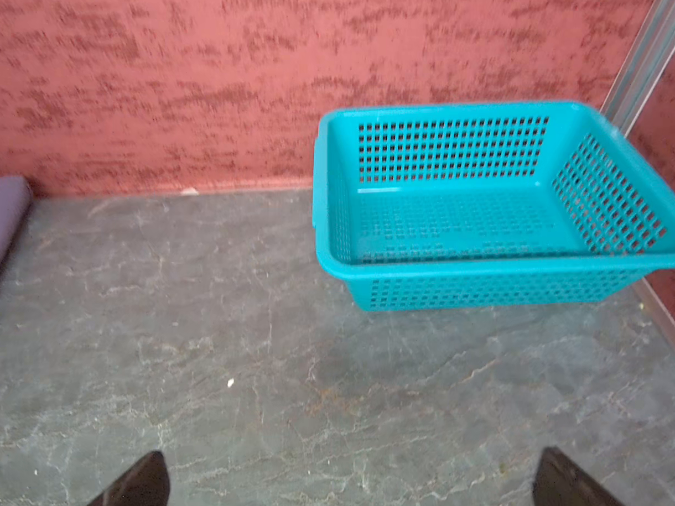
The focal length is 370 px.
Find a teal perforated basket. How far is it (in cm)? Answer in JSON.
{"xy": [475, 204], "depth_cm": 52.0}
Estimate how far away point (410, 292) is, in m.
0.37
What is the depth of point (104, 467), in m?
0.32
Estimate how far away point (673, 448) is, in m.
0.33
